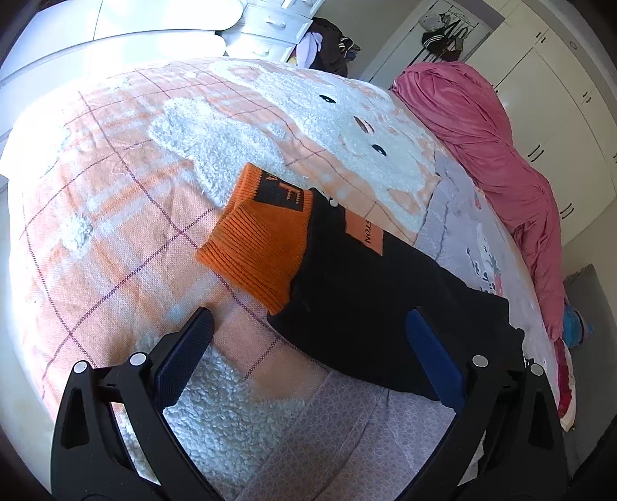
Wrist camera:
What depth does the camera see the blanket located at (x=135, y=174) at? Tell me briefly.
Roughly 11.2 cm.
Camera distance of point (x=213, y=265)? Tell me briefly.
10.2 cm.
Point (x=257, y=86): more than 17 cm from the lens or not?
yes
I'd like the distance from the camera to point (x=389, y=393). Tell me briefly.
About 11.8 cm from the camera.
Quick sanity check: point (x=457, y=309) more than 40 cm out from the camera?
no
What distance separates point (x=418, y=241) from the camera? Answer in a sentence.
It's roughly 23.2 cm from the lens.
